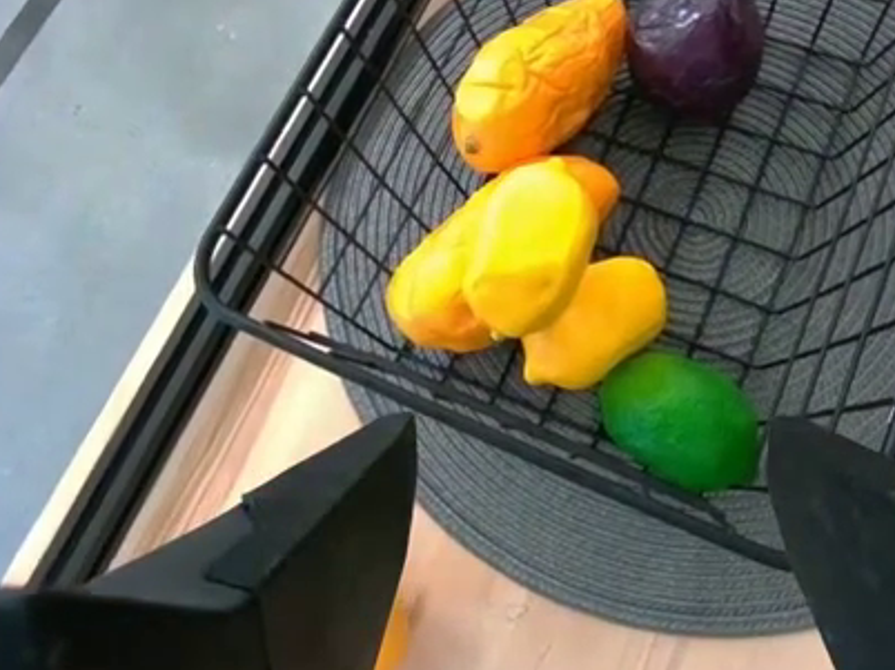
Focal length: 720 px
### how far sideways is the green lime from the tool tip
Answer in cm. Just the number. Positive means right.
4.4

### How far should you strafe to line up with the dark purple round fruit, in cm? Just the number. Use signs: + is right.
5.7

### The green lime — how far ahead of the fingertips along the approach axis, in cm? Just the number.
15.4

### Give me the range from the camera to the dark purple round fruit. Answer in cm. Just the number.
32.1

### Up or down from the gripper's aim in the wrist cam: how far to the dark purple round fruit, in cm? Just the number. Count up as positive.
6.5

